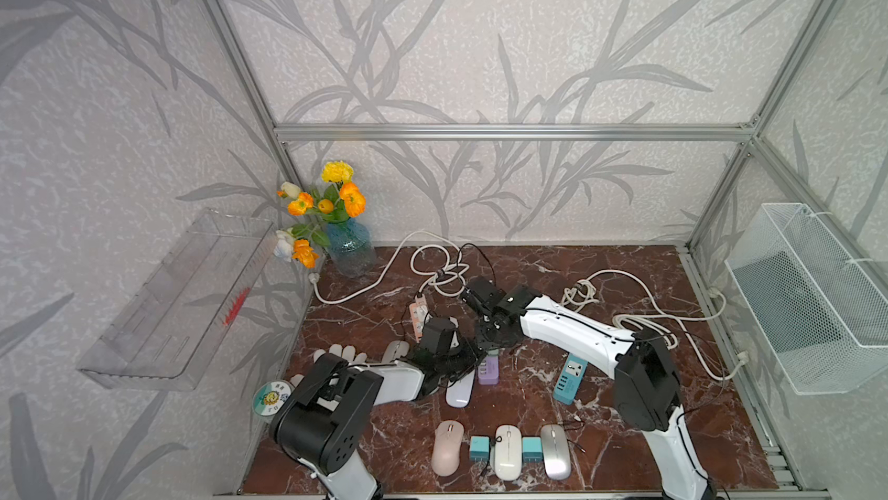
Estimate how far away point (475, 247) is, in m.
1.237
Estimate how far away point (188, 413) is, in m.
0.725
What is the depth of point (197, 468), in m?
0.745
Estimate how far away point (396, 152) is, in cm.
102.5
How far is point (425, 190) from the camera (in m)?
1.120
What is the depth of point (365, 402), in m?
0.489
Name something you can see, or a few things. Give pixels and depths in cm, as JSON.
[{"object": "short black usb cable", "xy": [569, 423], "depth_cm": 87.4}, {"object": "teal power strip", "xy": [566, 390], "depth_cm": 89.5}, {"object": "silver wireless mouse", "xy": [555, 442], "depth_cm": 82.7}, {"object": "pink wireless mouse", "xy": [448, 435], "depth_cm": 82.8}, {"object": "blue glass vase", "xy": [353, 254], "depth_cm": 108.5}, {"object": "orange yellow artificial flowers", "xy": [340, 199], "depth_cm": 80.9}]
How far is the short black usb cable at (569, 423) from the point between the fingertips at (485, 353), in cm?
24.9
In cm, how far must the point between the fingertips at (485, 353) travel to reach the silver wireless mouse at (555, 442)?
25.5
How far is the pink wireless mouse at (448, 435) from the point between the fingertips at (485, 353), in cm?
20.7
